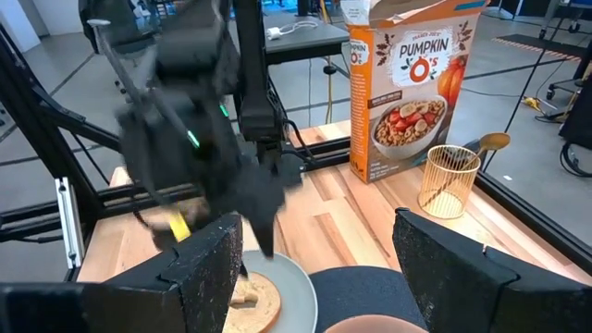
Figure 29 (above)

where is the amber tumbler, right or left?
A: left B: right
B
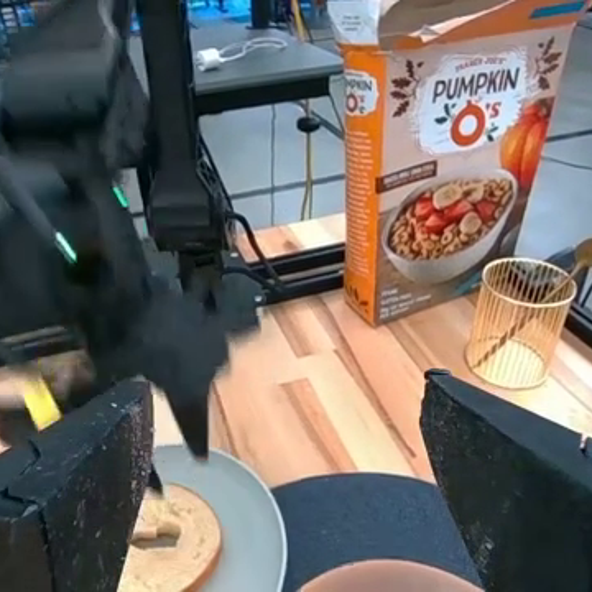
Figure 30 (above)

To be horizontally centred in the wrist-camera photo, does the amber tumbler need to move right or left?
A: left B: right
A
